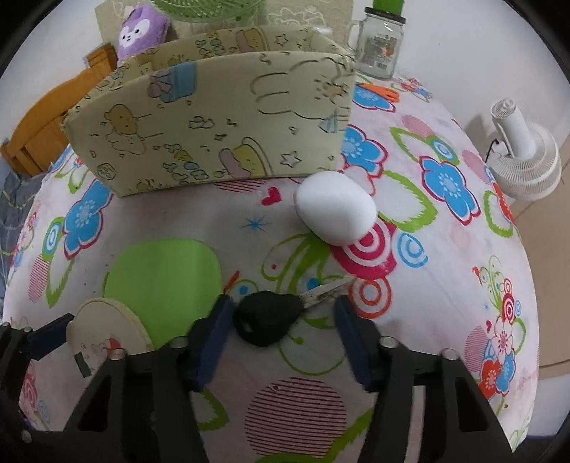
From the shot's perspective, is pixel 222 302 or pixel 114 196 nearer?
pixel 222 302

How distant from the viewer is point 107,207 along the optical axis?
156mm

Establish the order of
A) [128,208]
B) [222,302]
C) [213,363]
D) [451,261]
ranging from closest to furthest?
[213,363] → [222,302] → [451,261] → [128,208]

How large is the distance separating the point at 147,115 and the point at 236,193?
8.7cm

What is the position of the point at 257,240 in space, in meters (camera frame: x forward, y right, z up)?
(0.142, -0.017, 0.002)

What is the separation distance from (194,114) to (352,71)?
89 mm

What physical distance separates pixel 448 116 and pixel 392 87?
110mm

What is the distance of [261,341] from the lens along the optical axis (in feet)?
0.36

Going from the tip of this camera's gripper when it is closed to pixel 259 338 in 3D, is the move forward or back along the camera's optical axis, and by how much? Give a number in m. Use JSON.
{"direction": "back", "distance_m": 0.019}

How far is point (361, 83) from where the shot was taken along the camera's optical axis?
0.861 ft

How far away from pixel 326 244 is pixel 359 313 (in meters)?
0.05

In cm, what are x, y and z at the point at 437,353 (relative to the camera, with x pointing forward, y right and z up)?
(10.6, 10.3, -7.3)

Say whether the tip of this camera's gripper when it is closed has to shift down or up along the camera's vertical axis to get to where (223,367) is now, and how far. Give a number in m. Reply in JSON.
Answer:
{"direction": "down", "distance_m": 0.034}

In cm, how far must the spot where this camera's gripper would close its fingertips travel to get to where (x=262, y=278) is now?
2.1

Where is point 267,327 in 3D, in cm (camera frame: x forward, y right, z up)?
(11.0, -0.9, -4.4)

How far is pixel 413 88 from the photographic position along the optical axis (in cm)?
28.2

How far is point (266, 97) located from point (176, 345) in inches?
4.91

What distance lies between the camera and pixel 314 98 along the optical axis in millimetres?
100

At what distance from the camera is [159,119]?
0.10 meters

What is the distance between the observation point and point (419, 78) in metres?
0.36

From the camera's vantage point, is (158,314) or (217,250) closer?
(158,314)

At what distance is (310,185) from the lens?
140 mm

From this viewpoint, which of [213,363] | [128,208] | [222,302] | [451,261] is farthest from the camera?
[128,208]

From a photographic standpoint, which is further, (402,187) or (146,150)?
(402,187)

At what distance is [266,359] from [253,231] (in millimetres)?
81

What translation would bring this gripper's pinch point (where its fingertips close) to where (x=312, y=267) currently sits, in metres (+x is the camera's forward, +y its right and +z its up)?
(0.005, 0.017, 0.022)

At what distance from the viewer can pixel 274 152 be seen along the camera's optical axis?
13.6 centimetres
